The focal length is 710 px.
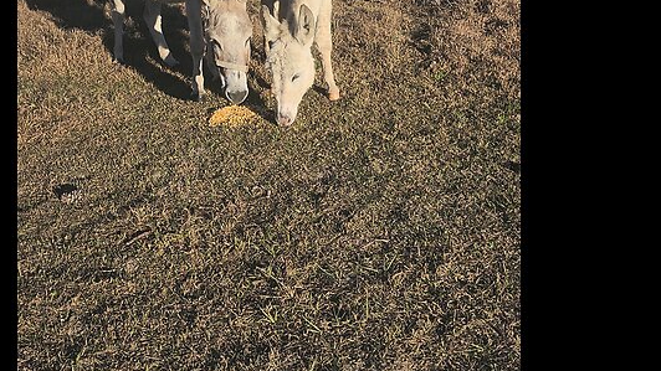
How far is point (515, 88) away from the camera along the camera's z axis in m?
8.18

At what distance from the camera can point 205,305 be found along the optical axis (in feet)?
15.4

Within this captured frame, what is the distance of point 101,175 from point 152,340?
8.23 feet

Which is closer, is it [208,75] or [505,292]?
[505,292]

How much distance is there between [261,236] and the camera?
216 inches

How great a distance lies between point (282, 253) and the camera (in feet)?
17.3

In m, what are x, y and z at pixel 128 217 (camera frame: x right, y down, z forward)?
(-1.66, 0.27, 5.73)

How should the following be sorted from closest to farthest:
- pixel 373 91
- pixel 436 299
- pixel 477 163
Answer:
pixel 436 299, pixel 477 163, pixel 373 91

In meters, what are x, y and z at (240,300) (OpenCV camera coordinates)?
(-0.60, 0.77, 4.76)

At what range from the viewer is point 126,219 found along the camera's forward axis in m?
5.71

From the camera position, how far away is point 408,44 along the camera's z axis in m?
9.70

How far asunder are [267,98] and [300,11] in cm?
119

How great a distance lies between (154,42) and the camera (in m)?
9.41

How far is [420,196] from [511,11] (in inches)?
218

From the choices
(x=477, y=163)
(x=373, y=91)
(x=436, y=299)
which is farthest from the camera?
(x=373, y=91)

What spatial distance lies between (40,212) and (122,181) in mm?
805

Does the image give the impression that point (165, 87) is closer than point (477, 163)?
No

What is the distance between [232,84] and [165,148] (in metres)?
1.02

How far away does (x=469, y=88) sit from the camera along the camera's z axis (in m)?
8.27

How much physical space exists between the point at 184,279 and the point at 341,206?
1.55 metres

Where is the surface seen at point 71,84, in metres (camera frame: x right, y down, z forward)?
(-3.19, -1.23, 8.44)

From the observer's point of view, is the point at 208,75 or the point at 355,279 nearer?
the point at 355,279

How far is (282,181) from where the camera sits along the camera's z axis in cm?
629
